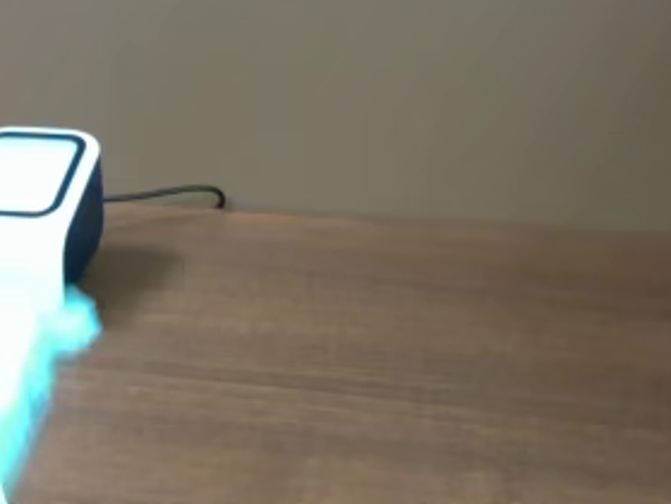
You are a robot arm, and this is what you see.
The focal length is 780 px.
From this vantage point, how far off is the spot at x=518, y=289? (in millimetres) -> 541 mm.
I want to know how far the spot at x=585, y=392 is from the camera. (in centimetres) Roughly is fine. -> 44 cm.
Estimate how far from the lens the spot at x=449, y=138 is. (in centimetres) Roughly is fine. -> 60 cm.
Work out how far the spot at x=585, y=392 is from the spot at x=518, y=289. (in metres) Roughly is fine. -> 0.12 m.
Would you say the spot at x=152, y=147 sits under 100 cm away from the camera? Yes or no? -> Yes.
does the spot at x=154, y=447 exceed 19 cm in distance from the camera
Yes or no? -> Yes.
